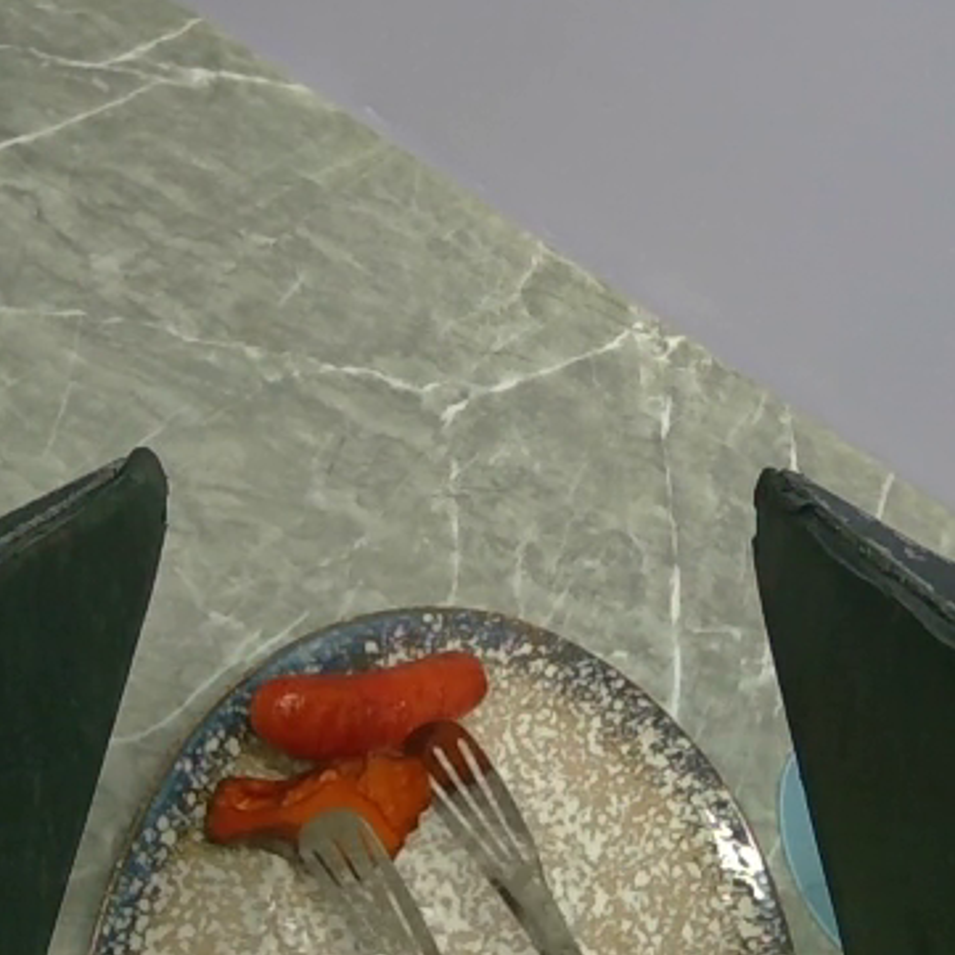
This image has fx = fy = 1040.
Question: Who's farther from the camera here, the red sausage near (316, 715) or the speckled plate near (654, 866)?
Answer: speckled plate

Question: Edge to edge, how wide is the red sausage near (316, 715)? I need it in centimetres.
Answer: 2.4

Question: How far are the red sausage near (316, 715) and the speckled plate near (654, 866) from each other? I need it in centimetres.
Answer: 16.5

